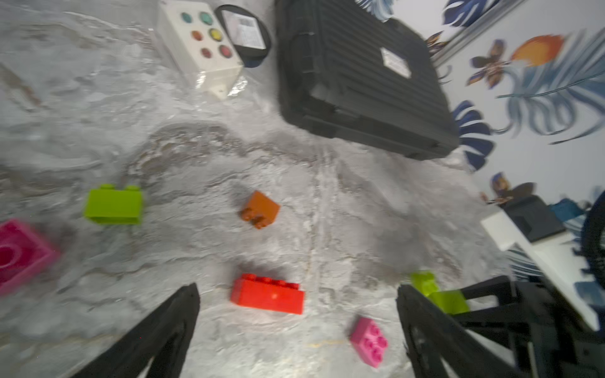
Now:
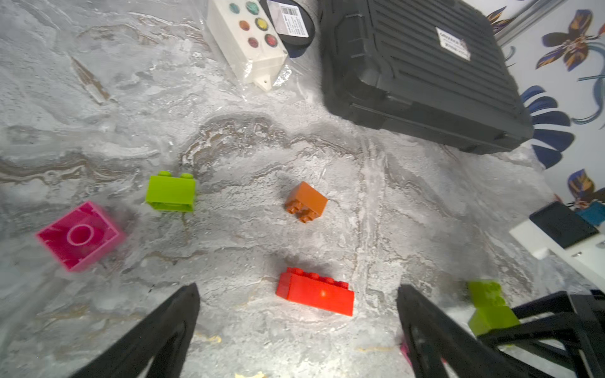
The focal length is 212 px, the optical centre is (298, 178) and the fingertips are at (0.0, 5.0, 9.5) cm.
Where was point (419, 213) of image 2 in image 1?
[368, 215]
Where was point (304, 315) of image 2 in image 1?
[258, 318]
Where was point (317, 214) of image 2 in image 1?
[270, 220]
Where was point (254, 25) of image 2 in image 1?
[207, 35]
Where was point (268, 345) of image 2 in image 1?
[221, 351]
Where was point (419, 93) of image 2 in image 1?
[365, 107]
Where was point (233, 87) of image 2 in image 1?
[186, 95]
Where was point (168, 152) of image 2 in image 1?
[112, 163]
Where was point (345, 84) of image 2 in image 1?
[297, 97]
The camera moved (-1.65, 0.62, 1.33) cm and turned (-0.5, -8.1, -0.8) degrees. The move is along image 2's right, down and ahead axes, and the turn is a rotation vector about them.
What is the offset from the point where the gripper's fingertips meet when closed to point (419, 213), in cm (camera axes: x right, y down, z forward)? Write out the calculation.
In image 1: (368, 215)
Lens distortion: small
Corrected for the turn = (368, 215) rotated by (0.5, 8.1, 0.8) degrees = (402, 216)
Shift in x = 402 - 419 = -17 px
Pixels from centre = 402 - 298 = 104 px
Depth = (focal length · move right - pixels from centre · move ahead) / shift = (212 · (-1.65) - 104 · 1.33) / (-17) = (-349.8 - 138.32) / (-17) = -488.12 / (-17) = 28.7 cm
Right of the camera ≈ 16.6 cm
Down from the camera ≈ 4.4 cm
Offset = (right, down, depth) - fingertips = (16.6, 4.4, 28.7) - (0.0, 5.0, 9.5) = (16.6, -0.6, 19.2) cm
Would the fingertips close on that exact spot? no
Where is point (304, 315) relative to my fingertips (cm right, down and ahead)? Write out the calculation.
In image 1: (258, 318)
Lens distortion: small
Corrected for the turn = (258, 318) rotated by (0.5, 8.1, 0.8) degrees = (287, 313)
Shift in x = 287 - 304 = -17 px
Pixels from centre = 287 - 298 = -11 px
Depth = (focal length · move right - pixels from centre · move ahead) / shift = (212 · (-1.65) - (-11) · 1.33) / (-17) = (-349.8 - (-14.63)) / (-17) = -335.17 / (-17) = 19.7 cm
Right of the camera ≈ 0.6 cm
Down from the camera ≈ 11.9 cm
Offset = (right, down, depth) - fingertips = (0.6, 11.9, 19.7) - (0.0, 5.0, 9.5) = (0.6, 6.9, 10.2) cm
Would the fingertips close on that exact spot? no
